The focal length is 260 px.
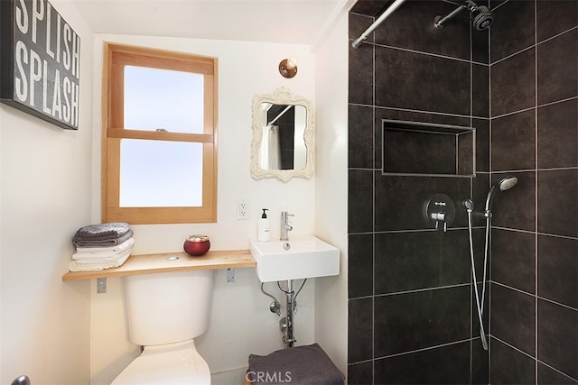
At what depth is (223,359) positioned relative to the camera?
1.69 metres

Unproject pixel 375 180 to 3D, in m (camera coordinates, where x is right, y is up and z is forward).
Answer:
(0.47, 0.06, 1.43)

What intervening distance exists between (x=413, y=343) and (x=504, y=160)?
123 centimetres

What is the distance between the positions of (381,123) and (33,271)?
1709mm

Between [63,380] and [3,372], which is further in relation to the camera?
[63,380]

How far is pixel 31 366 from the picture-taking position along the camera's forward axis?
1008mm

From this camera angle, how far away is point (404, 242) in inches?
58.6

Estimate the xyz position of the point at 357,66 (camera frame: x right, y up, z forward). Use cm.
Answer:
(36, 67, 140)

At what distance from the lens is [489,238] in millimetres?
1690

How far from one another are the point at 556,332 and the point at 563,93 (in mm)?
1228

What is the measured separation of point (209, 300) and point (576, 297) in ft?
6.17

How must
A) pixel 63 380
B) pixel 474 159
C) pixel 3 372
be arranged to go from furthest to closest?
pixel 474 159 → pixel 63 380 → pixel 3 372

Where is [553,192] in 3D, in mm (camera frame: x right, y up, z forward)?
(1388, 0, 1385)

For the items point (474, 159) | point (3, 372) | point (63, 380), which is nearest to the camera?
point (3, 372)

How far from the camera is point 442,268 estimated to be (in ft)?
5.17

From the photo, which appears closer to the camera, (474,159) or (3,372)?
(3,372)

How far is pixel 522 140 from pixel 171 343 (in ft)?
7.46

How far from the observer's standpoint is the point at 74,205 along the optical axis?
4.43 ft

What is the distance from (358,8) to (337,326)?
173 cm

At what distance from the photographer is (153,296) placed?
4.53 feet

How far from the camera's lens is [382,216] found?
1.44 m

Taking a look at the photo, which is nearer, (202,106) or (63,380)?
(63,380)

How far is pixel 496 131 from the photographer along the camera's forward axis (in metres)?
1.65
